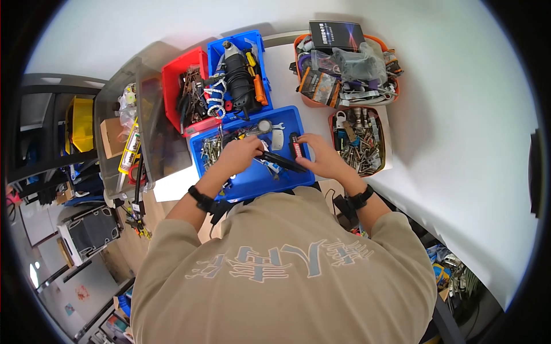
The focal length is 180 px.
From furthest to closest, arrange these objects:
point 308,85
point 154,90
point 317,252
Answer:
point 154,90, point 308,85, point 317,252

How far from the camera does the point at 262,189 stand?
0.71 metres

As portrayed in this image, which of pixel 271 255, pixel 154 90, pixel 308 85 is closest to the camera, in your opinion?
pixel 271 255

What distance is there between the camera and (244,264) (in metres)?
0.22

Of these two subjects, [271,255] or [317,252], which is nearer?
[317,252]

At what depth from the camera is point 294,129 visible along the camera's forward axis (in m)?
0.64

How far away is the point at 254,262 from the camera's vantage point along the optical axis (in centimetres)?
22.8

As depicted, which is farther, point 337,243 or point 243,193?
point 243,193

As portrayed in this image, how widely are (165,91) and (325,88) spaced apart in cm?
60.5

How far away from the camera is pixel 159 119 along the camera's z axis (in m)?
0.54

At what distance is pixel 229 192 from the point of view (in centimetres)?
71.8

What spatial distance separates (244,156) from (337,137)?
36.4 cm

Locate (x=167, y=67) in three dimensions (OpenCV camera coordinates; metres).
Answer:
(-0.438, -0.438, 0.534)

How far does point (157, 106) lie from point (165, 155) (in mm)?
201

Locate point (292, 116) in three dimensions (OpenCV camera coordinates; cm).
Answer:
(6.8, -20.6, 60.7)

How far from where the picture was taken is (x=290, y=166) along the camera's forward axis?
56.0 centimetres

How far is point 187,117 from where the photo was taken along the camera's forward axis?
63.0cm

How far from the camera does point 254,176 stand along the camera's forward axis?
0.72 metres

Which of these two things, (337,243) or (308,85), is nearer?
(337,243)

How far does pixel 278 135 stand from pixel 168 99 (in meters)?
0.48

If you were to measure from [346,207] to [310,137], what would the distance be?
212 mm

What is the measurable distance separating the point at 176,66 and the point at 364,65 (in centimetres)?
68.6

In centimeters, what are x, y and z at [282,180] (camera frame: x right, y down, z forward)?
(3.7, 2.6, 69.7)
